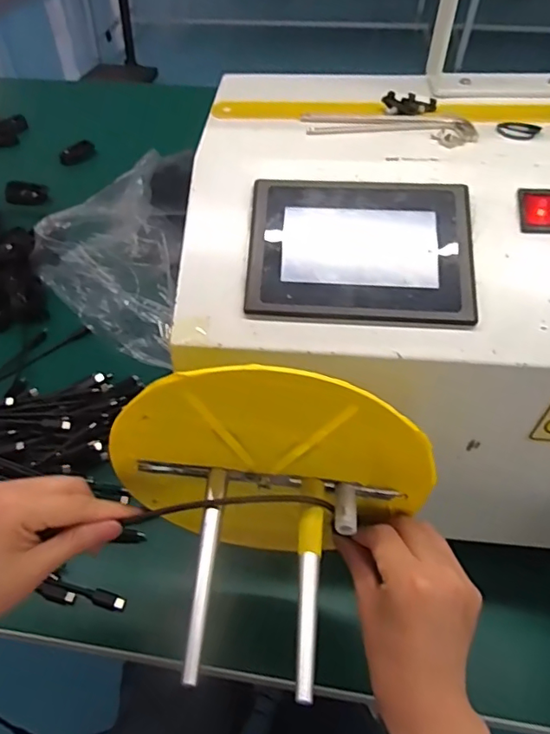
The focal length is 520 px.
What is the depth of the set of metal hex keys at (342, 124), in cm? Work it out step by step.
Opposite edges: (301, 119), (477, 135)
Real size ≈ 13.4 cm
Size in the image = sqrt((477 - 301)^2 + (135 - 119)^2) = 177 px
Distance from the camera = focal length * real size / size in the image = 520 * 13.4 / 177 = 39.4 cm
